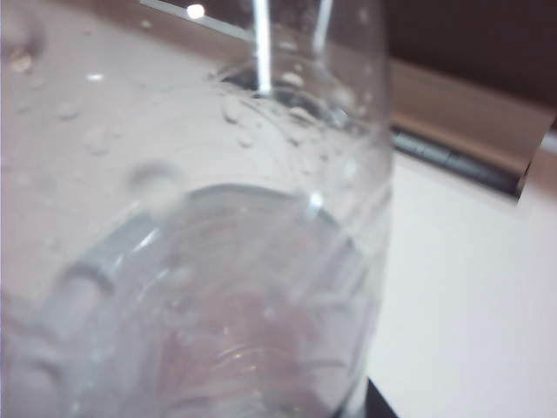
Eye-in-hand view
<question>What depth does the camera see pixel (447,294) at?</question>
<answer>Roughly 11 inches</answer>
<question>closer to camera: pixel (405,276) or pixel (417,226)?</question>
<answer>Pixel (405,276)</answer>
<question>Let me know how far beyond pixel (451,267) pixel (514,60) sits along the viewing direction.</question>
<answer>Roughly 5 inches</answer>
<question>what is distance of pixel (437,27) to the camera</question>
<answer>Roughly 17 inches</answer>
